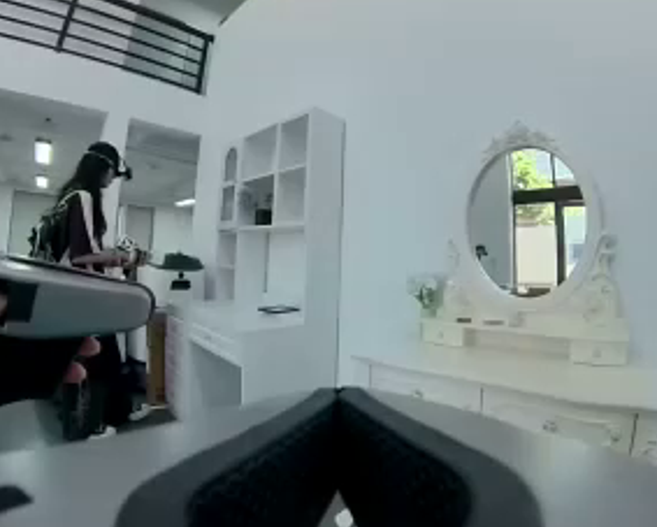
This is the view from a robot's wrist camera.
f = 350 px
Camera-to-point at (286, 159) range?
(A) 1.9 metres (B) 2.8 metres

(A)

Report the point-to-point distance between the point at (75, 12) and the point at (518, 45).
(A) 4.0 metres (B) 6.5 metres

(A)

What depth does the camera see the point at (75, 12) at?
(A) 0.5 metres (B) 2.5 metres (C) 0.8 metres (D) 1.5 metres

(B)

